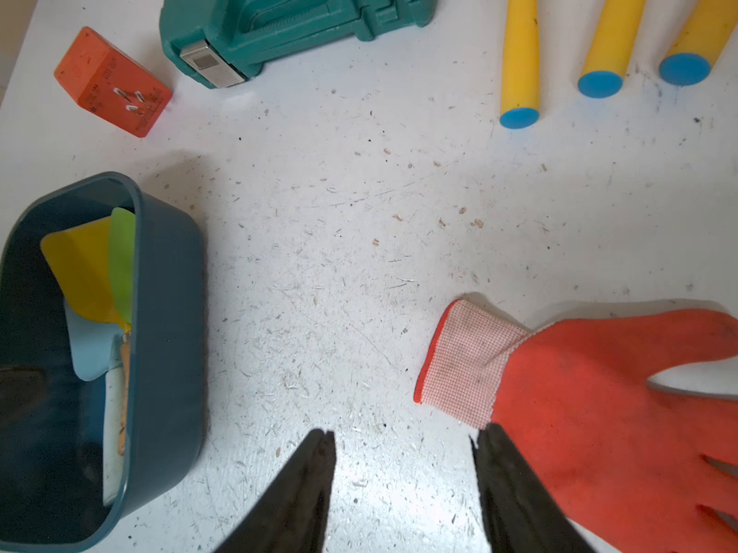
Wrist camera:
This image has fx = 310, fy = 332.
How far does the camera sit from the spot at x=730, y=451?

13.7 cm

Going by depth from the camera, is the spot at x=64, y=481 the nearer one relative to the spot at x=544, y=457? Return a boolean.

false

Checking: how far is the spot at x=598, y=129 from my camera right now?

18.9 cm

Tell me how far into the scene the spot at x=212, y=330 sits, measured from the camera.

28.3 cm

Okay, how far behind the spot at x=418, y=110 does the spot at x=42, y=225 sit?

6.2 cm

Compute the norm of the vector from the spot at x=598, y=129 to the spot at x=42, y=225.

45.4 cm

how far apart the spot at x=544, y=457 and the spot at x=212, y=330

26.5 cm

